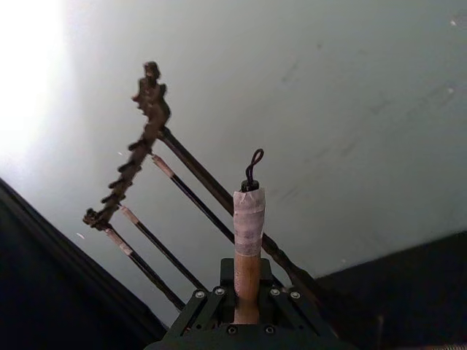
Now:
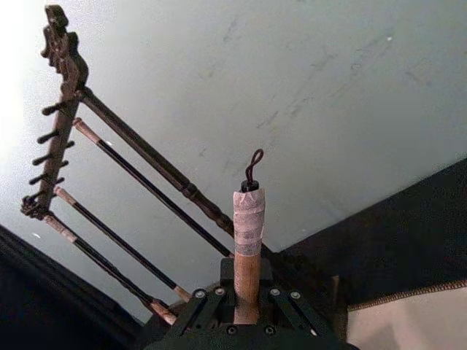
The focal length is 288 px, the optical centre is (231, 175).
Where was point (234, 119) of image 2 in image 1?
[285, 151]
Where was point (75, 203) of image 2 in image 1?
[138, 222]
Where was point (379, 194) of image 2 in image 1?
[426, 234]
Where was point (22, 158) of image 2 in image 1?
[79, 167]
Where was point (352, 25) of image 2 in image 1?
[411, 76]
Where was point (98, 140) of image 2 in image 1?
[172, 174]
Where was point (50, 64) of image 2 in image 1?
[139, 107]
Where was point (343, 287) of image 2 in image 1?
[388, 328]
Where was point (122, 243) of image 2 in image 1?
[177, 262]
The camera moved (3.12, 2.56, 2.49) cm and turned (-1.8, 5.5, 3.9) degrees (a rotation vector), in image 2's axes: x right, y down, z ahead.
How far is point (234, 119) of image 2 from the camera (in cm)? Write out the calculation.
In image 1: (285, 151)
Lens distortion: small
With the camera's turn undone = (285, 151) rotated by (1.8, -5.5, -3.9) degrees = (255, 140)
Parallax in x = 255 − 234 = 21 px
Pixels from centre = 255 − 231 = 24 px
Depth = (focal length × move right − pixels from centre × move ahead) / parallax = (288 × 3.12 − 24 × 2.49) / 21 = (898.56 − 59.76) / 21 = 838.8 / 21 = 39.9 cm
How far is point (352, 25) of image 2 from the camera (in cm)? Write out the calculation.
In image 1: (411, 76)
Lens distortion: small
With the camera's turn undone = (411, 76) rotated by (1.8, -5.5, -3.9) degrees = (369, 61)
Parallax in y = 61 − 25 = 36 px
Pixels from centre = 61 − 175 = -114 px
Depth = (focal length × move down − pixels from centre × move ahead) / parallax = (288 × 2.56 − (-114) × 2.49) / 36 = (737.28 − (-283.86)) / 36 = 1021.14 / 36 = 28.4 cm
